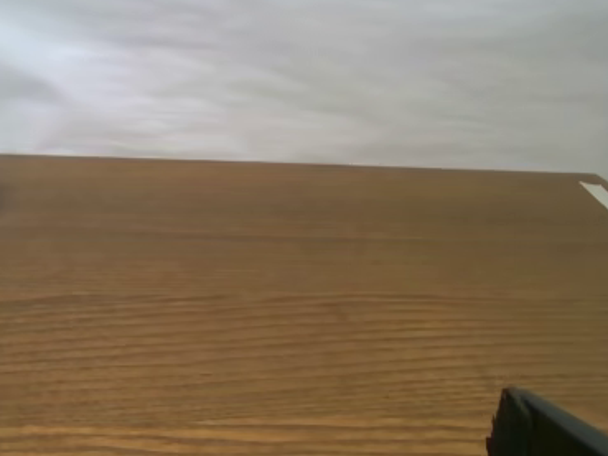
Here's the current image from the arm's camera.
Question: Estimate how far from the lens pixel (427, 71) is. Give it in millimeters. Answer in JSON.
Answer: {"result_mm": 636}

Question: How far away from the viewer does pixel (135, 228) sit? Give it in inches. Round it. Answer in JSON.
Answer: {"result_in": 19}

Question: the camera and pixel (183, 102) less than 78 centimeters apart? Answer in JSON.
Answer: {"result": true}

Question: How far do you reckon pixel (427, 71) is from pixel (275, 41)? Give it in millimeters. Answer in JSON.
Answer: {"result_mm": 178}

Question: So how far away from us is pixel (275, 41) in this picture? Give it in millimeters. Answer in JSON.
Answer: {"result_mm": 578}

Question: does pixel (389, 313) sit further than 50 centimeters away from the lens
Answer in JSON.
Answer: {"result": false}

